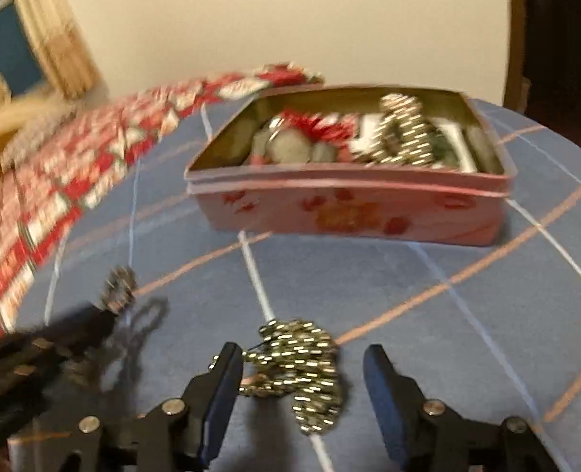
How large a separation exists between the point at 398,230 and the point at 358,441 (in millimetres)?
112

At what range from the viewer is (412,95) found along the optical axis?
0.231 m

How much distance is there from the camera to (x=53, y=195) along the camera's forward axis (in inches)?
14.26

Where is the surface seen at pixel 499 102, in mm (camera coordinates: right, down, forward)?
(894, -625, 957)

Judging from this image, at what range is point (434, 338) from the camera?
0.387ft

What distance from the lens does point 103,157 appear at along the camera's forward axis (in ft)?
1.278

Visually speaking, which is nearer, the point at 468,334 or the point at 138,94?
the point at 468,334

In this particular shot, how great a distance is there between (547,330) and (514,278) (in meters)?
0.035

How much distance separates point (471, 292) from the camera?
0.129 metres

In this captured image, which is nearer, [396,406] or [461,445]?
[461,445]

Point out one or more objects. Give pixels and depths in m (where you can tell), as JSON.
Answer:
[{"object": "pink tin", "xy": [355, 213], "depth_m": 0.160}, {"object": "bracelet", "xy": [119, 285]}, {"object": "bunched metal bead chain", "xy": [301, 372]}]

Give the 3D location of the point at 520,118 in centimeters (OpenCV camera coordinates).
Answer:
(25.0, -14.2, 23.5)

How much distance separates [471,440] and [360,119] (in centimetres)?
27.0

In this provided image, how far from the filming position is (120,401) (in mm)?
126

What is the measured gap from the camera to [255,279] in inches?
6.54

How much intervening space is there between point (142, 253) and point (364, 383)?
0.182m

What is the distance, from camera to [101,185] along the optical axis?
1.103 ft

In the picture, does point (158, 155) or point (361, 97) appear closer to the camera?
point (361, 97)
